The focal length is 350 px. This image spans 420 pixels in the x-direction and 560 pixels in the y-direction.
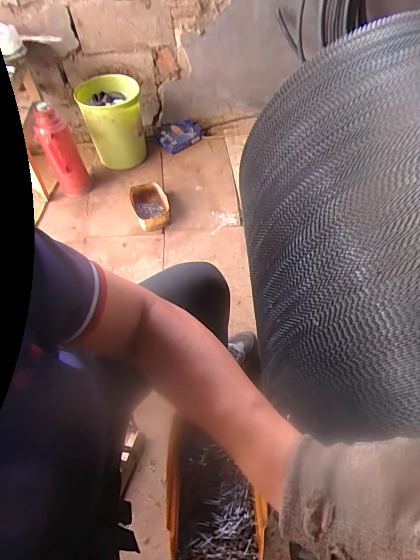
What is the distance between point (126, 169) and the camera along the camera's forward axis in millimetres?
1415

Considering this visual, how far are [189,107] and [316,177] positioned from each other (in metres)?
1.18

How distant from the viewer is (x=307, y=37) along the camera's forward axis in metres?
1.28

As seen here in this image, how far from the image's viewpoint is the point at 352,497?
0.812 ft

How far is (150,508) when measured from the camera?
31.40 inches

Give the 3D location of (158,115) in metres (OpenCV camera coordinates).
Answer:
(-0.211, -0.673, 1.448)

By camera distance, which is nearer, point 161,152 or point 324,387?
point 324,387

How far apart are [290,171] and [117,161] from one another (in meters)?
0.98

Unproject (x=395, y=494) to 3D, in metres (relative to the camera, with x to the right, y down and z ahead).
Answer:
(0.124, 0.143, 0.236)

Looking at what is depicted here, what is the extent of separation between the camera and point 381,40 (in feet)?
1.86

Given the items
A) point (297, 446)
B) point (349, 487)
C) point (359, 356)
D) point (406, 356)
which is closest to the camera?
point (349, 487)

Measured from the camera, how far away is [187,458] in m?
0.50

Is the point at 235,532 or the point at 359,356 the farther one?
the point at 235,532

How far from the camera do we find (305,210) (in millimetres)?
522

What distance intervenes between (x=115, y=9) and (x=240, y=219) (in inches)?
30.98

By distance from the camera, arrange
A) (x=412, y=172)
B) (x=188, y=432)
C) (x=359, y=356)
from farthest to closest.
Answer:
(x=188, y=432) > (x=412, y=172) > (x=359, y=356)

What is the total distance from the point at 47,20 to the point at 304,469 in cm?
144.6

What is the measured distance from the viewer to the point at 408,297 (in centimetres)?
36.5

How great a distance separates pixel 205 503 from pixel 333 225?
0.41 meters

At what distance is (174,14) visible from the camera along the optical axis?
3.912 feet

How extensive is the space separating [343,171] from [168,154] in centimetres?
108.9

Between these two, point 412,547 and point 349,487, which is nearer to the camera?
point 412,547

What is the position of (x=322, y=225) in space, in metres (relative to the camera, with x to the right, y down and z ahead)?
(0.154, -0.074, 0.482)
